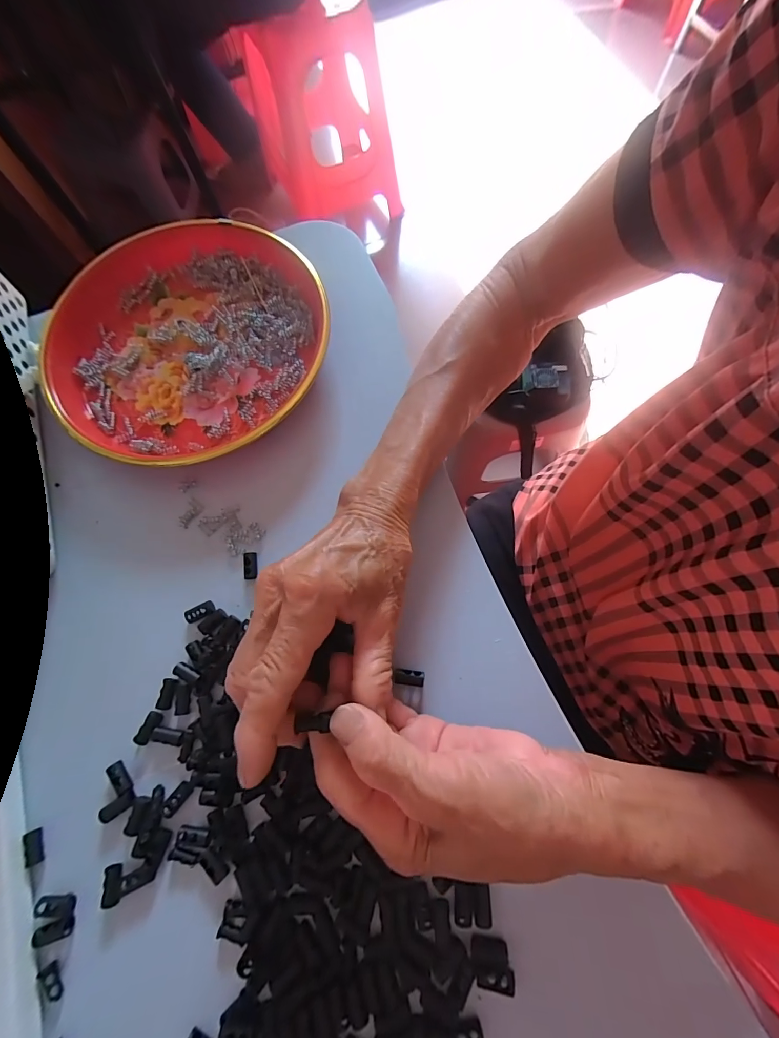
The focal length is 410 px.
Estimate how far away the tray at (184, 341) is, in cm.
32.5
